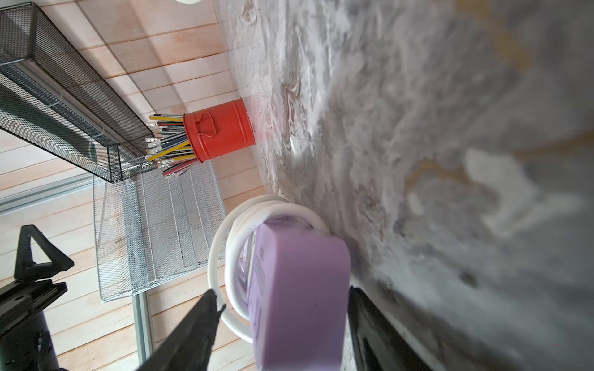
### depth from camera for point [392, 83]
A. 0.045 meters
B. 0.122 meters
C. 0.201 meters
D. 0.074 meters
A.

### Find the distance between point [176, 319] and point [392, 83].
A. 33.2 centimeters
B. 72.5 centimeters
B.

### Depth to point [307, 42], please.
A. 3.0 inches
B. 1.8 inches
A.

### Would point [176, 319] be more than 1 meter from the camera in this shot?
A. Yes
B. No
B.

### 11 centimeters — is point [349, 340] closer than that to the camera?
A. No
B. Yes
A.

